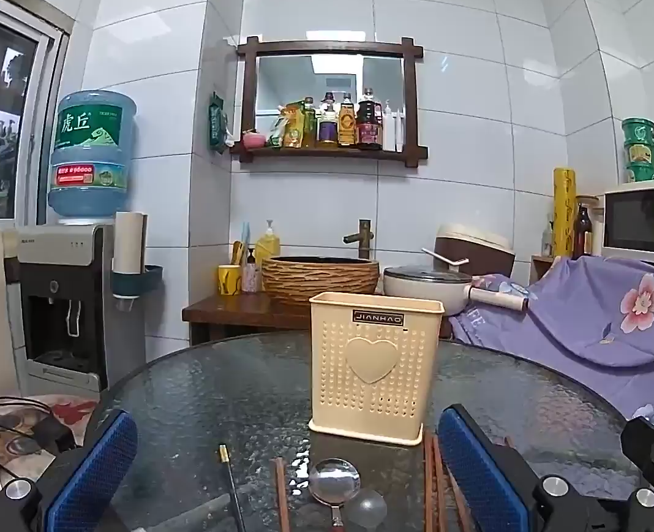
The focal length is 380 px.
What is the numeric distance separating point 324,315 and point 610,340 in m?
0.848

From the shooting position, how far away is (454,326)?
40.42 inches

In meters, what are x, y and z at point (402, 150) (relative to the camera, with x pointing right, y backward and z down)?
(0.293, -1.385, -0.445)

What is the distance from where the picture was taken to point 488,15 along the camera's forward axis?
136.8 cm

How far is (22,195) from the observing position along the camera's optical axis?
892 mm

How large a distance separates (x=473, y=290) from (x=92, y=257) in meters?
1.047

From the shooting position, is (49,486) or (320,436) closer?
(49,486)

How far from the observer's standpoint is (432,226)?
4.795ft

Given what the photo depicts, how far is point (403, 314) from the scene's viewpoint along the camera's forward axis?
369 millimetres

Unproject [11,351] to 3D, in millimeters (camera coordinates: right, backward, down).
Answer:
(-940, -808, 235)

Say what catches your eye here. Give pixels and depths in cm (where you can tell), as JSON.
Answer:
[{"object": "round glass table", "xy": [228, 398]}, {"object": "black chopstick", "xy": [241, 528], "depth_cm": 23.3}, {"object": "cream utensil holder", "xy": [375, 368], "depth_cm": 38.1}, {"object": "clear plastic spoon", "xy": [368, 515]}, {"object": "wooden-handled metal spoon", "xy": [338, 527], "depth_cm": 23.7}]

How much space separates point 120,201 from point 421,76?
1.260 m

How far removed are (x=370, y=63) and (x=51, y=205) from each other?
132.1 cm

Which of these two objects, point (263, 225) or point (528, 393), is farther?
point (263, 225)

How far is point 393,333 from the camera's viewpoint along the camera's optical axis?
14.68 inches

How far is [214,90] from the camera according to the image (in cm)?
122.4

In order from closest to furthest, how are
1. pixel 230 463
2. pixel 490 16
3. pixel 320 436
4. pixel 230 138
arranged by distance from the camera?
pixel 230 463 < pixel 320 436 < pixel 230 138 < pixel 490 16

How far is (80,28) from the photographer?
3.240 ft
